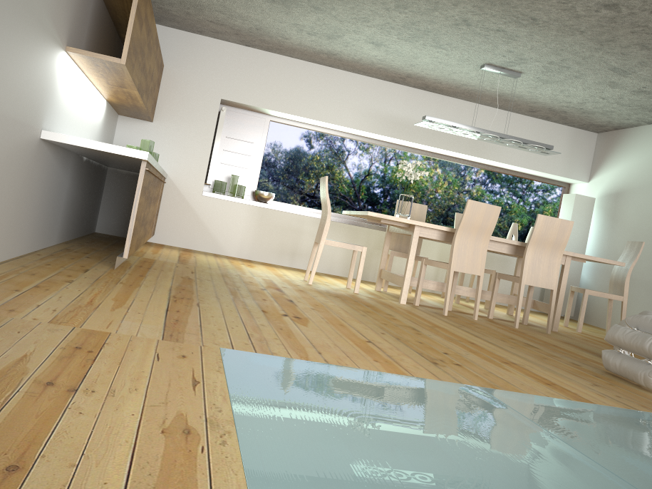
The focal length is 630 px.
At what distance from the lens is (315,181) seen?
8.00m

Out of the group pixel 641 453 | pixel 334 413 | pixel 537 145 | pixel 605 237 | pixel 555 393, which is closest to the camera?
pixel 334 413

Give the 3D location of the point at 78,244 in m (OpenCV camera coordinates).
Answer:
(-2.10, 0.00, 5.34)

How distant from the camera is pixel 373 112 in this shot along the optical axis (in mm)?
7656

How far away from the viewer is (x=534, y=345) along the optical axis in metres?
4.59

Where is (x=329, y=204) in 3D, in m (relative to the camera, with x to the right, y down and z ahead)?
(0.03, -0.37, 5.85)

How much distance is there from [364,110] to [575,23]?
10.4 ft

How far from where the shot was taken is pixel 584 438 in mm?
2215

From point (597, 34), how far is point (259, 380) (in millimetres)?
4247

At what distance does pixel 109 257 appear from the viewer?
4.83 metres

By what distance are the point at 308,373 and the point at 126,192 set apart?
5.35 metres

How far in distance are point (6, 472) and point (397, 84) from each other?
712cm

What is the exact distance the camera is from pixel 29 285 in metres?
3.01

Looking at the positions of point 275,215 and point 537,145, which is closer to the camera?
point 537,145

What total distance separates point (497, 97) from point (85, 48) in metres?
4.75

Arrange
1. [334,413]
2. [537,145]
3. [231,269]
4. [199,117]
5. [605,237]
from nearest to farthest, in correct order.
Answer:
[334,413]
[231,269]
[537,145]
[199,117]
[605,237]

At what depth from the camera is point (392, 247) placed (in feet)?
23.4

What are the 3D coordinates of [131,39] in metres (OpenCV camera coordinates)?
(-1.30, -1.37, 4.16)

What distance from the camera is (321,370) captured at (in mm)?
2443

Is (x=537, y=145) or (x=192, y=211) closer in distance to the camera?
(x=537, y=145)

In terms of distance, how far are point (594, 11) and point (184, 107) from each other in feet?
14.6

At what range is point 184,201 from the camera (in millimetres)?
7254

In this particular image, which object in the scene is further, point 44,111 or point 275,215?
point 275,215
